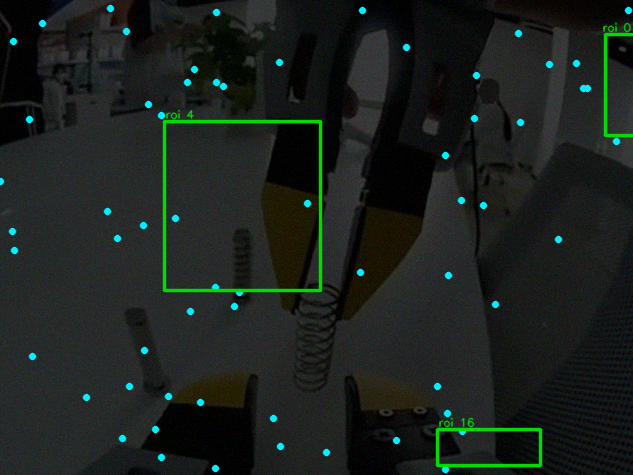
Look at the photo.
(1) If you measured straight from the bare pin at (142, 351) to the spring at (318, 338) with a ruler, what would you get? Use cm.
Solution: 9.3 cm.
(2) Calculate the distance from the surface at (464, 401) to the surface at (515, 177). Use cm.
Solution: 491.4 cm.
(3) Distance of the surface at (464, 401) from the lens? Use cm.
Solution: 17.7 cm.
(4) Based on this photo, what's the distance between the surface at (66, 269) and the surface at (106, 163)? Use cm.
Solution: 38.1 cm.
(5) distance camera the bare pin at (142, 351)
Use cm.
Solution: 14.9 cm.
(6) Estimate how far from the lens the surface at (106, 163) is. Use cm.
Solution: 53.7 cm.
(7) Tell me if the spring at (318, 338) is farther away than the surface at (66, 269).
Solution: No.
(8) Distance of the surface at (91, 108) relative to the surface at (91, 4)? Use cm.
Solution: 278.5 cm.
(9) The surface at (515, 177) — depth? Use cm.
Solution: 414.3 cm.
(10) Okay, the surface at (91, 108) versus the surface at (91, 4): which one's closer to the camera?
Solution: The surface at (91, 108).
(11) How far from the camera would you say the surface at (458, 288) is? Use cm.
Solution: 28.8 cm.
